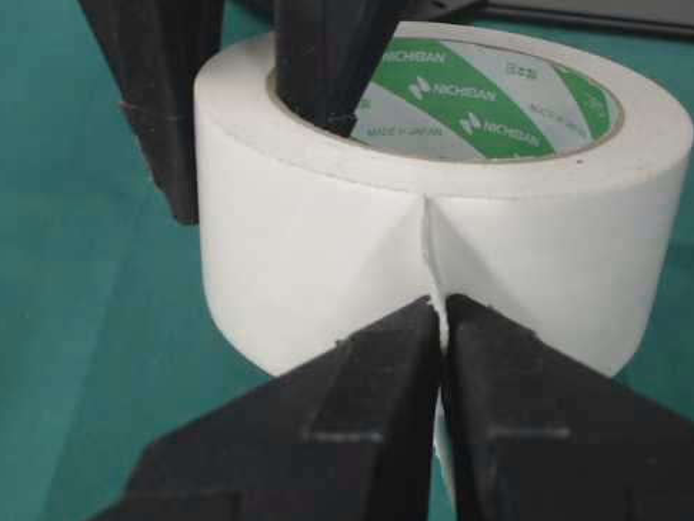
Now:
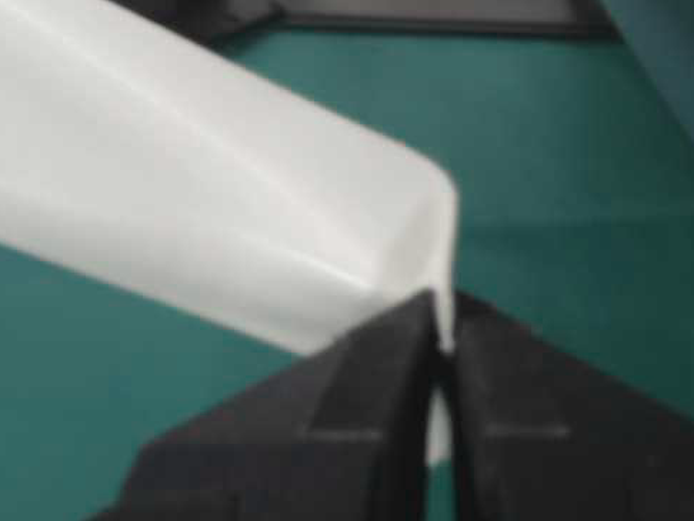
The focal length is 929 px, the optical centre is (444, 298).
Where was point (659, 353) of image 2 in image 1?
out of view
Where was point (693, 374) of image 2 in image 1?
out of view
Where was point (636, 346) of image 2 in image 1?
out of view
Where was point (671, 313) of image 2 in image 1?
out of view
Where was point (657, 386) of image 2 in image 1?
out of view
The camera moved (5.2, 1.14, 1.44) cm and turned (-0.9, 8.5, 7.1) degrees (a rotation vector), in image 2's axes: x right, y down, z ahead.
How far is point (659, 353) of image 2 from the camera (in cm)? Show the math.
Match in image 1: out of view, so can't triangulate
Depth ~ 29.6 cm
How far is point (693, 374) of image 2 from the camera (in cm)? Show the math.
Match in image 1: out of view, so can't triangulate
Depth ~ 29.2 cm
